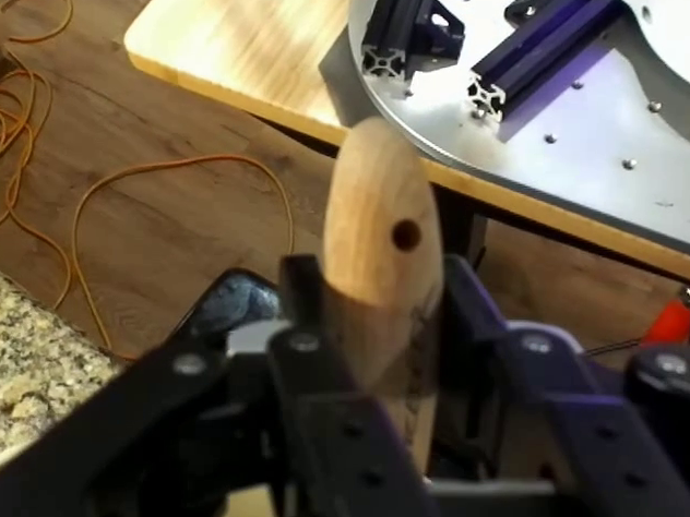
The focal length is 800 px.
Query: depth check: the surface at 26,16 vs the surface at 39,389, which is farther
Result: The surface at 26,16.
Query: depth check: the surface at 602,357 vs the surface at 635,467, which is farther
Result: The surface at 602,357.
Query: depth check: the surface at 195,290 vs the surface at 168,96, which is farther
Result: The surface at 168,96.
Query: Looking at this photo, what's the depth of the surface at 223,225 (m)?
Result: ~1.46 m.
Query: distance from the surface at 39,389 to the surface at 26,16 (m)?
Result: ~1.60 m.
